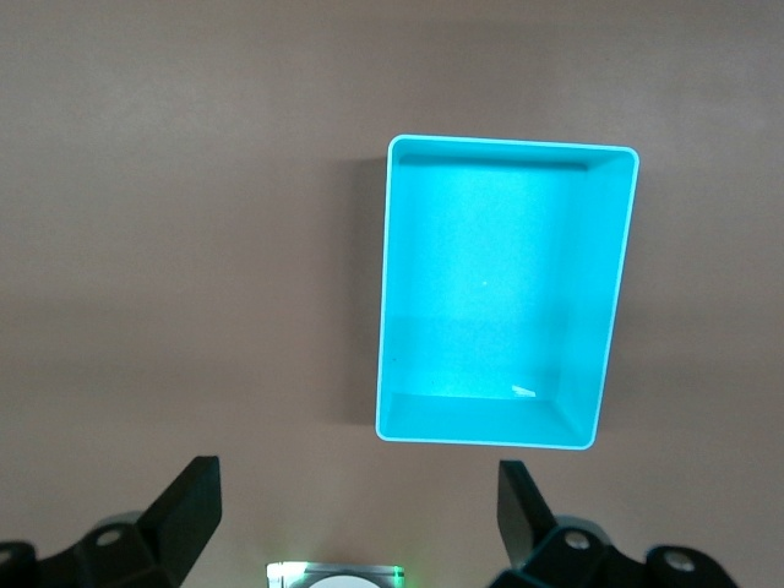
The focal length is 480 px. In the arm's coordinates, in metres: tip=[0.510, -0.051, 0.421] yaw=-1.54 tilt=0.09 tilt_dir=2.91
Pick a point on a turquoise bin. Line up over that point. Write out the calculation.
Turquoise bin: pixel (491, 435)
Going straight down, the gripper lands at: (390, 276)
Gap right in the image ≈ 0.114 m
Gap up in the image ≈ -0.171 m
Image right, in the arm's axes = (cos(yaw), sin(yaw)) = (cos(-1.54), sin(-1.54)) = (0.031, -1.000)
Image up, in the arm's axes = (-sin(yaw), cos(yaw)) = (1.000, 0.031)
Move = gap right × image right + gap up × image up = 0.114 × (0.031, -1.000) + (-0.171) × (1.000, 0.031) = (-0.167, -0.119) m
New position = tip + move = (0.510, -0.051) + (-0.167, -0.119) = (0.343, -0.170) m
Distance to move = √((-0.167)² + (-0.119)²) = 0.205 m
Lined up before the move (within 0.02 m)? 0.205 ≥ 0.02, so no
